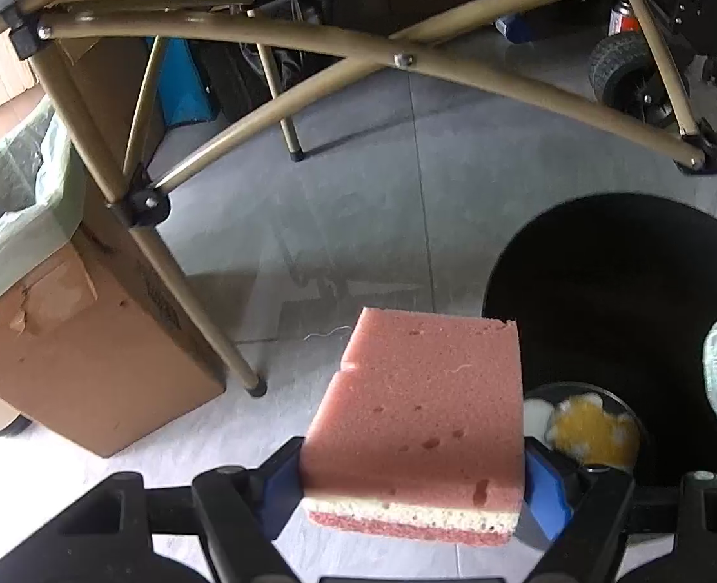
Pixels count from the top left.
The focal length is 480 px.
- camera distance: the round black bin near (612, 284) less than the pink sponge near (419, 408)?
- nope
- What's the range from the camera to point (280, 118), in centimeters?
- 26.6 cm
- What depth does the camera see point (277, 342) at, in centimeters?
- 59.5 cm
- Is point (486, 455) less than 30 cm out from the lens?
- yep
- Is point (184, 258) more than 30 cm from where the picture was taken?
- yep
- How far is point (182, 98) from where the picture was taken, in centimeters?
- 90.5 cm
